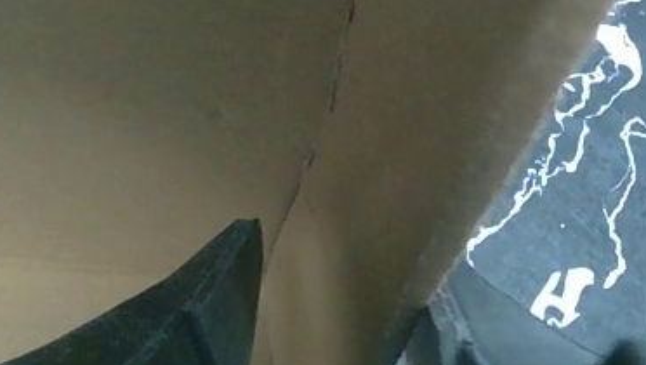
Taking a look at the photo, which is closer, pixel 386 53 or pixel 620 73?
pixel 386 53

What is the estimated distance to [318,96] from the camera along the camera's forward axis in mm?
149

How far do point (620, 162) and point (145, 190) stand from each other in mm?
176

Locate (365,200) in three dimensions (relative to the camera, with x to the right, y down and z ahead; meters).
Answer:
(0.007, 0.003, 0.121)

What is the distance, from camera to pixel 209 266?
0.115 metres

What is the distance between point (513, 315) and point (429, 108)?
2.8cm

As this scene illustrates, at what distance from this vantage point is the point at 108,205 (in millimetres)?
180

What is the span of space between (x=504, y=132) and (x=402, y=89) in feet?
0.091

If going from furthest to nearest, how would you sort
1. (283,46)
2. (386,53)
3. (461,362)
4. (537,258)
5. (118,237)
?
(537,258) > (118,237) > (283,46) > (386,53) > (461,362)

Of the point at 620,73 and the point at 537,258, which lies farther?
the point at 620,73

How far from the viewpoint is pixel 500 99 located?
0.239 feet

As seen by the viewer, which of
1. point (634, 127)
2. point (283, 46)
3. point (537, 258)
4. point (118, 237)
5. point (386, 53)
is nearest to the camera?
point (386, 53)

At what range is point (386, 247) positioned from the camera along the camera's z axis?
4.33 inches

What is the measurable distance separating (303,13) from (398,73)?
3.8 cm

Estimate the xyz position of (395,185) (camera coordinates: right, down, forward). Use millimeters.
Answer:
(10, 0, 105)

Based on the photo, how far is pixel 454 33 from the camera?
0.082m

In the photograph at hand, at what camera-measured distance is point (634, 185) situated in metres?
0.264

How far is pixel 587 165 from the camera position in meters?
0.266

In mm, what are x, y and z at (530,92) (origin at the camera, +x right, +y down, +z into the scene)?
(20, -9, 71)

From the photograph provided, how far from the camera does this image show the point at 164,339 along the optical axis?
0.085 metres
